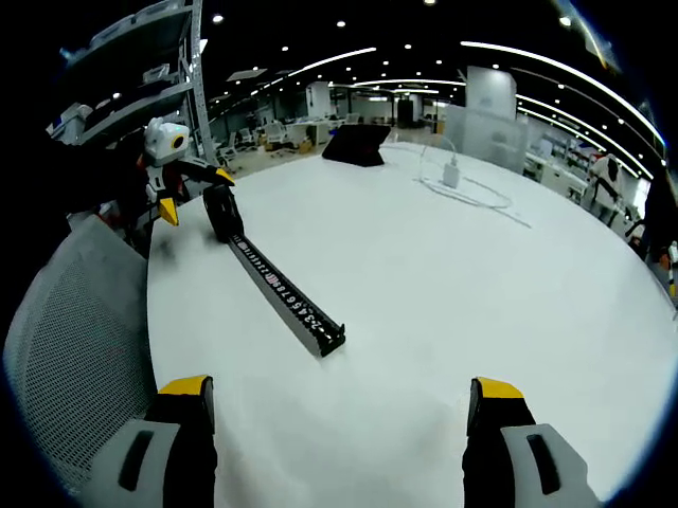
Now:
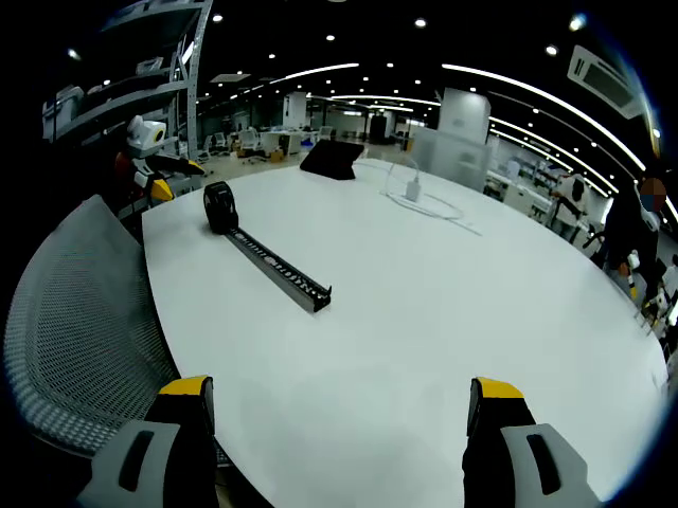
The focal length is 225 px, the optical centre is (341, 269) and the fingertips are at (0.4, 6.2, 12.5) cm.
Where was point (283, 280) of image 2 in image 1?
[285, 309]
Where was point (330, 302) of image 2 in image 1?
[344, 342]
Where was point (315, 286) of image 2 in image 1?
[324, 319]
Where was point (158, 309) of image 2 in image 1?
[149, 330]
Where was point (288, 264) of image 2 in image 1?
[293, 285]
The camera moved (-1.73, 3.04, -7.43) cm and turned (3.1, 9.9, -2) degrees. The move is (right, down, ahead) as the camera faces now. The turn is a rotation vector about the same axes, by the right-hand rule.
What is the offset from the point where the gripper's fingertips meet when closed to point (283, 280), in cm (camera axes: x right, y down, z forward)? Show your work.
In image 1: (285, 309)
Lens distortion: small
With the camera's turn undone = (285, 309) rotated by (-3.1, -9.9, 2) degrees = (239, 322)
Disparity in x = 239 - 283 = -44 px
Pixels from centre = 239 - 341 = -102 px
Depth = (focal length · move right - pixels from centre · move ahead) / disparity = (225 · (-1.73) - (-102) · (-7.43)) / (-44) = (-389.25 - 757.86) / (-44) = -1147.11 / (-44) = 26.1 cm
Right of the camera ≈ -6.9 cm
Down from the camera ≈ 1.3 cm
Offset = (right, down, depth) - fingertips = (-6.9, 1.3, 26.1) - (0.4, 6.2, 12.5) = (-7.3, -4.9, 13.6) cm
If I closed now, would that point be between the fingertips? no
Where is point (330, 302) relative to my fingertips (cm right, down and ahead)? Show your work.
In image 1: (344, 342)
Lens distortion: small
With the camera's turn undone = (344, 342) rotated by (-3.1, -9.9, 2) degrees = (302, 356)
Disparity in y = 356 - 302 = 54 px
Pixels from centre = 356 - 269 = 87 px
Depth = (focal length · move down - pixels from centre · move ahead) / disparity = (225 · 3.04 - 87 · (-7.43)) / 54 = (684 - (-646.41)) / 54 = 1330.41 / 54 = 24.6 cm
Right of the camera = (x - centre x) · depth / focal length = (330 - 341) · 24.6 / 225 = -1.2 cm
Down from the camera = (y - centre y) · depth / focal length = (302 - 269) · 24.6 / 225 = 3.6 cm
Offset = (right, down, depth) - fingertips = (-1.2, 3.6, 24.6) - (0.4, 6.2, 12.5) = (-1.6, -2.6, 12.1) cm
If I closed now, would that point be between the fingertips? no
